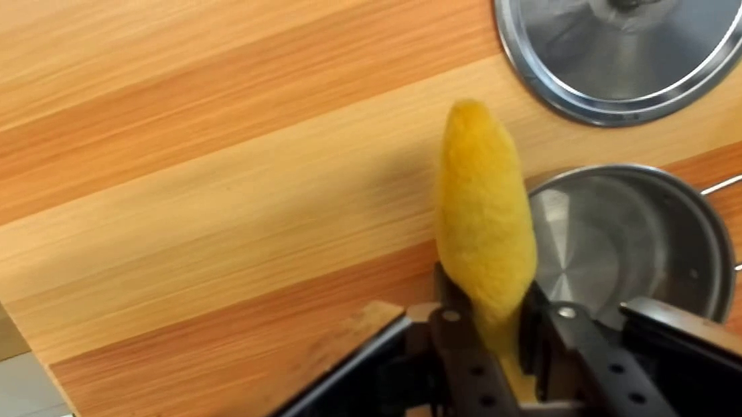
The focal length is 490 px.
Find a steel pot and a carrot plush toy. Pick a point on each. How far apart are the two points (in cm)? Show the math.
Steel pot: pixel (726, 268), depth ~ 18.5 cm
Carrot plush toy: pixel (487, 207), depth ~ 13.6 cm
Difference across the image ~ 10.1 cm
Depth difference = 18.5 - 13.6 = 4.9 cm
Distance = sqrt(difference across the image**2 + depth difference**2) = sqrt(10.1**2 + 4.9**2) = 11.2 cm
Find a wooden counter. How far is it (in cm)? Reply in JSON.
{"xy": [209, 193], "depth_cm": 19.0}
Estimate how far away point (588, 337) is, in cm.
11.6
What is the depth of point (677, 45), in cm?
17.7
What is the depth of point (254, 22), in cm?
17.1
